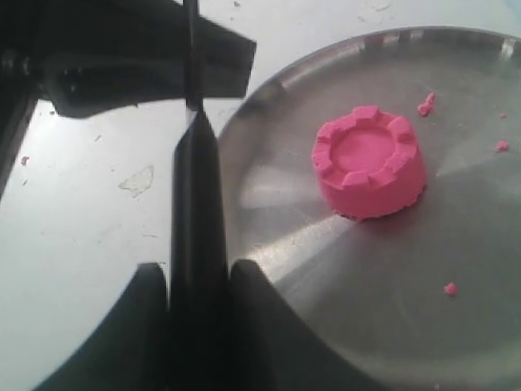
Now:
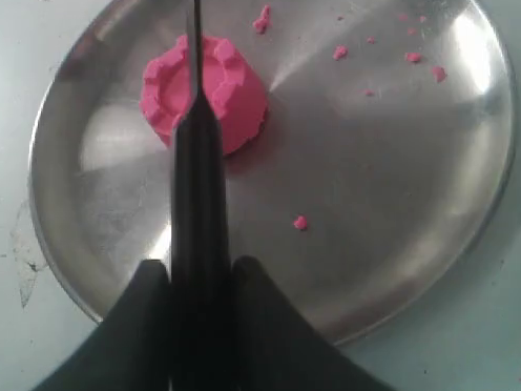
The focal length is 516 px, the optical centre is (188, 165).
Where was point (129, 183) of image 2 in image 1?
[285, 223]
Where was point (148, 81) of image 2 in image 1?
[322, 139]
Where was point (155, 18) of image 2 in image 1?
[323, 86]
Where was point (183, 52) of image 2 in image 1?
[357, 120]
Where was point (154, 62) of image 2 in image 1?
[329, 124]
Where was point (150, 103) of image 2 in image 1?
[323, 158]
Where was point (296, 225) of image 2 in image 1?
[446, 290]
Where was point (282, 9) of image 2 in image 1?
[446, 99]
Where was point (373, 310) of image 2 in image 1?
[516, 379]
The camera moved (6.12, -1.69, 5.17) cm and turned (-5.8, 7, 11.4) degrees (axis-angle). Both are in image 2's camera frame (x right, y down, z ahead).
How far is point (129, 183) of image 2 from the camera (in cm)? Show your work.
Match in image 1: (285, 223)
Lens distortion: small
Without the rotation = (285, 223) rotated by (5.8, -7, -11.4) degrees = (225, 157)
Parallax in x = 225 − 129 = 96 px
Pixels from centre = 225 − 188 = 37 px
Depth = (focal length × move right − pixels from centre × move ahead) ÷ parallax = (516 × 6.12 − 37 × 5.17) ÷ 96 = (3157.92 − 191.29) ÷ 96 = 2966.63 ÷ 96 = 30.9 cm
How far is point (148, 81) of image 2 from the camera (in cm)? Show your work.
Match in image 1: (322, 139)
Lens distortion: small
Without the rotation = (322, 139) rotated by (5.8, -7, -11.4) degrees = (245, 68)
Parallax in x = 245 − 148 = 97 px
Pixels from centre = 245 − 188 = 57 px
Depth = (focal length × move right − pixels from centre × move ahead) ÷ parallax = (516 × 6.12 − 57 × 5.17) ÷ 97 = (3157.92 − 294.69) ÷ 97 = 2863.23 ÷ 97 = 29.5 cm
